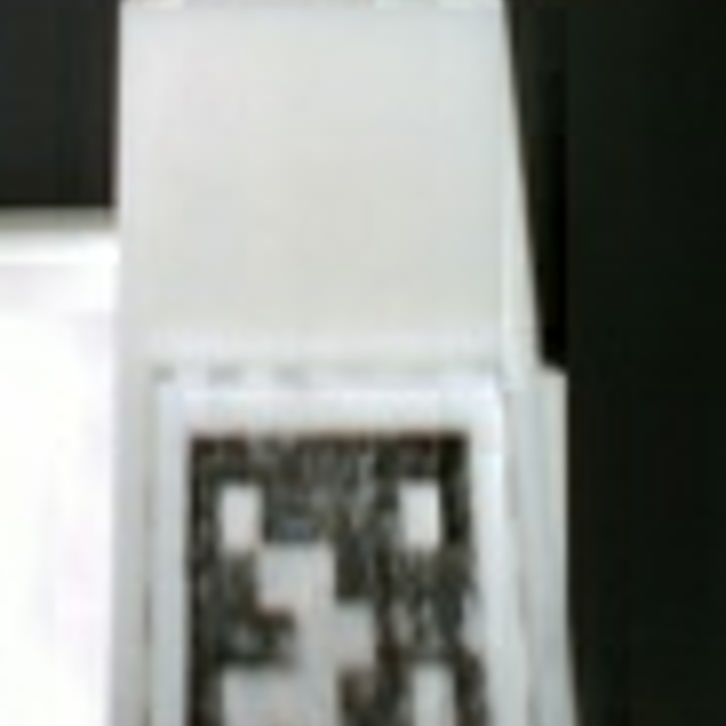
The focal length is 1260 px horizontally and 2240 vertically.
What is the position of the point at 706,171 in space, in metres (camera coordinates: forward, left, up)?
(0.222, -0.059, 0.019)

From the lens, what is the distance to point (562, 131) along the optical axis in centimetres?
21.6

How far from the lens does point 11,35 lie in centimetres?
19.4

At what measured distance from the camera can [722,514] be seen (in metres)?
0.225

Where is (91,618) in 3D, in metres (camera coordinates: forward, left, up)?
(0.200, 0.043, -0.023)

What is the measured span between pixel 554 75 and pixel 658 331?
3.1 centimetres

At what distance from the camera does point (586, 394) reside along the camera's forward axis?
21.9 cm

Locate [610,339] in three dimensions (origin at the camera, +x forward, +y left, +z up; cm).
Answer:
(21.9, -4.2, 0.2)

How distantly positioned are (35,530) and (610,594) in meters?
0.097

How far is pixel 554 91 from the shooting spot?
0.215 metres

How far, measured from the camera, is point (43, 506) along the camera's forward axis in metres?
0.197

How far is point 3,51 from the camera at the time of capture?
19.4 centimetres

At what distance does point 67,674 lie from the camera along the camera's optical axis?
199mm

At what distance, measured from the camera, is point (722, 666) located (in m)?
0.226
